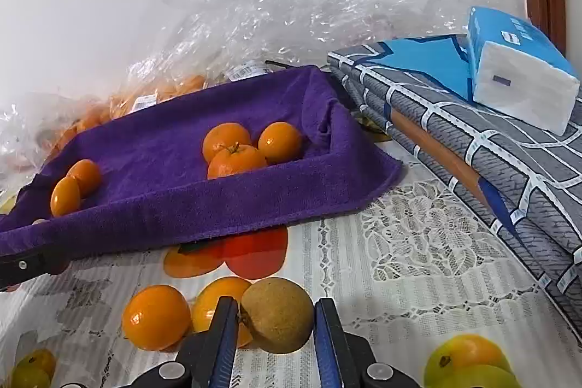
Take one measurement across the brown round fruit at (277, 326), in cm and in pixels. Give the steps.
Real size ≈ 2.8 cm
Edges: (277, 277), (277, 354)
Apparent size = 354 - 277 = 77 px
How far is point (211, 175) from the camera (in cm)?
22.1
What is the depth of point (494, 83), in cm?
20.0
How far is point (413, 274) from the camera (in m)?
0.160
